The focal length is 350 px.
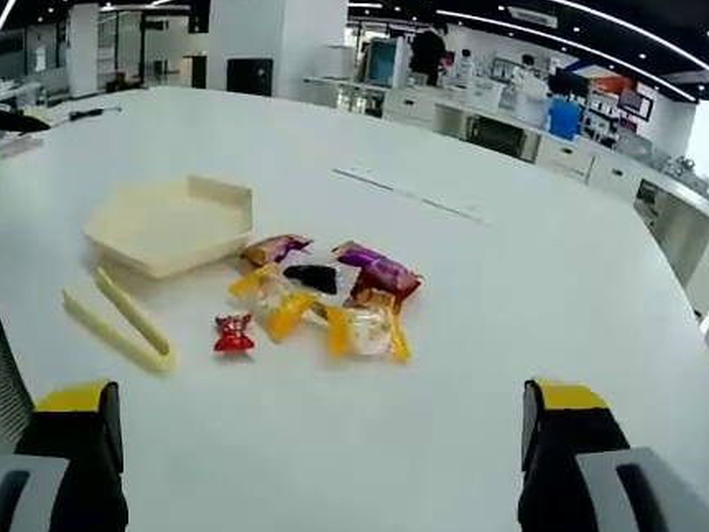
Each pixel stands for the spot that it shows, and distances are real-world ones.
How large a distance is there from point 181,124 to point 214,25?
285.5 centimetres

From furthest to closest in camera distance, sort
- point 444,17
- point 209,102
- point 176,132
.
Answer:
point 444,17
point 209,102
point 176,132

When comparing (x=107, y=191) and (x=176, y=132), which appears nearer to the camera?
(x=107, y=191)

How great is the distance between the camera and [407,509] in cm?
17.3

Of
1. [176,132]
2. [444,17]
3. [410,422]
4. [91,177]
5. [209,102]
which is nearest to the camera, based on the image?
[410,422]

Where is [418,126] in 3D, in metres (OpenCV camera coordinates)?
(0.485, -1.010, 2.373)

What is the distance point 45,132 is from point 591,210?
1594 mm

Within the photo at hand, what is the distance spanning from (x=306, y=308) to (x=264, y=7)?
320.6 centimetres

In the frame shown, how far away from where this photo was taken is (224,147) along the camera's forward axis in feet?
2.254

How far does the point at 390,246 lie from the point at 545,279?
21.5 cm

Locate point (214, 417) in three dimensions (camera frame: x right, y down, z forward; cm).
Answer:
(-9.1, 10.4, 20.6)

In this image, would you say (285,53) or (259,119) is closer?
(259,119)

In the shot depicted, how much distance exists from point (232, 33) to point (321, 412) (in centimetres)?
350.8

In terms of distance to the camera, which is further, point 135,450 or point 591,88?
point 591,88

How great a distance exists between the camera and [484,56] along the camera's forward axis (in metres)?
5.434

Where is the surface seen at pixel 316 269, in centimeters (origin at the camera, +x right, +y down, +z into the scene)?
(-3.6, 0.3, 33.0)

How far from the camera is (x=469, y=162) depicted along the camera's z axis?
0.842m

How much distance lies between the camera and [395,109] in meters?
2.364

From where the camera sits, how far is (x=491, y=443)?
216mm

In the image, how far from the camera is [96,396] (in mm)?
74

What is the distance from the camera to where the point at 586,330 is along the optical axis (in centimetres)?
33.3

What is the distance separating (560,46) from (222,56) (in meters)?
6.073

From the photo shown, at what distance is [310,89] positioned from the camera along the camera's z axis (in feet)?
9.917
